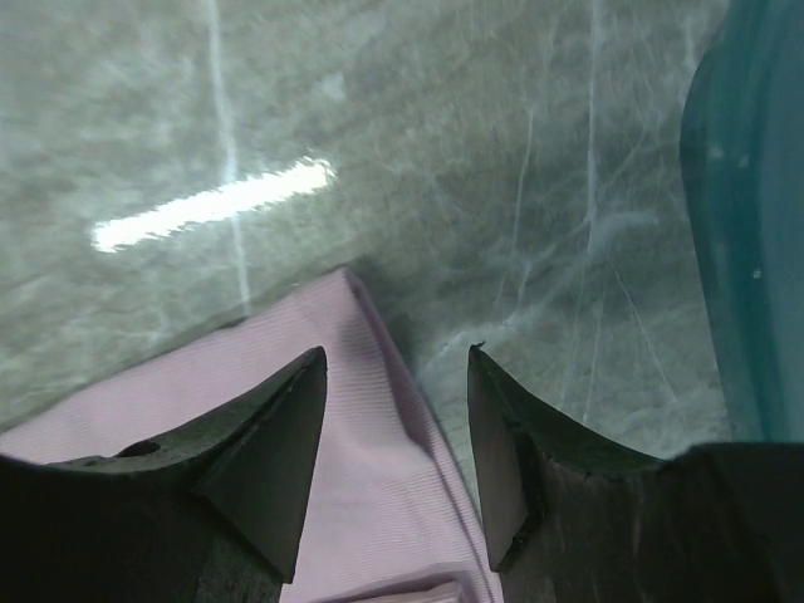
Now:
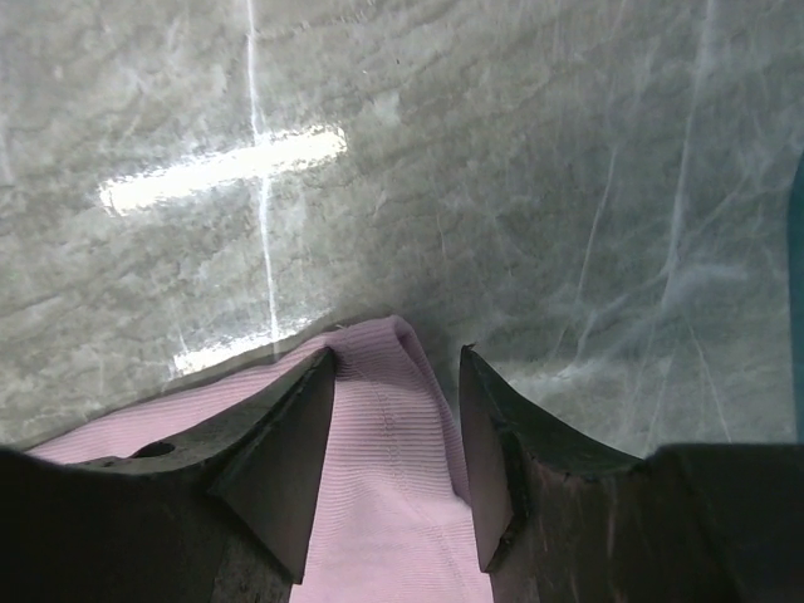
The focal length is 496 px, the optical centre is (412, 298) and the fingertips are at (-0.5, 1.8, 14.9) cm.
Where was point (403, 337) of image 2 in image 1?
[356, 291]
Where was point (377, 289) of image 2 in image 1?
[335, 251]
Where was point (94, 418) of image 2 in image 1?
[79, 391]
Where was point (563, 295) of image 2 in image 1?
[500, 247]
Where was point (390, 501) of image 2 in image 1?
[353, 453]
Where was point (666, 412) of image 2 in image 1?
[604, 354]
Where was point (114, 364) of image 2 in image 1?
[99, 338]
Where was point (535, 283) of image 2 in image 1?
[474, 237]
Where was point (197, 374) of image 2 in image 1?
[173, 341]
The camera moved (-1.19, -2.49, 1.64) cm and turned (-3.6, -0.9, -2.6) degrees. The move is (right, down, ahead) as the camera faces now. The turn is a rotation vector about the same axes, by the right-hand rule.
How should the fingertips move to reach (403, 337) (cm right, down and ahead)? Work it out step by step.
Same point in image 1: (356, 291)
Lens distortion: small
Without the rotation = (356, 291) rotated by (3.6, 0.9, 2.6) degrees = (365, 257)
Disparity in y = 257 − 337 = -80 px
Pixels from centre = 257 − 298 = -41 px
Depth = (focal length × move down − pixels from centre × move ahead) / disparity = (496 × (-2.49) − (-41) × 1.64) / (-80) = (-1235.04 − (-67.24)) / (-80) = -1167.8 / (-80) = 14.6 cm
Right of the camera = (x − centre x) × depth / focal length = (403 − 412) × 14.6 / 496 = -0.3 cm
Down from the camera = (y − centre y) × depth / focal length = (337 − 298) × 14.6 / 496 = 1.1 cm
Offset = (right, down, depth) − fingertips = (-0.3, 1.1, 14.6) − (-0.5, 1.8, 14.9) = (0.2, -0.7, -0.3) cm
Would closing now pinch that exact spot? yes
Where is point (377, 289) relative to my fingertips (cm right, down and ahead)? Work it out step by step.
Same point in image 1: (335, 251)
Lens distortion: small
Without the rotation = (335, 251) rotated by (3.6, 0.9, 2.6) degrees = (345, 216)
Disparity in y = 216 − 289 = -73 px
Pixels from centre = 216 − 298 = -82 px
Depth = (focal length × move down − pixels from centre × move ahead) / disparity = (496 × (-2.49) − (-82) × 1.64) / (-73) = (-1235.04 − (-134.48)) / (-73) = -1100.56 / (-73) = 15.1 cm
Right of the camera = (x − centre x) × depth / focal length = (377 − 412) × 15.1 / 496 = -1.1 cm
Down from the camera = (y − centre y) × depth / focal length = (289 − 298) × 15.1 / 496 = -0.3 cm
Offset = (right, down, depth) − fingertips = (-1.1, -0.3, 15.1) − (-0.5, 1.8, 14.9) = (-0.6, -2.1, 0.2) cm
Would closing now pinch that exact spot? no
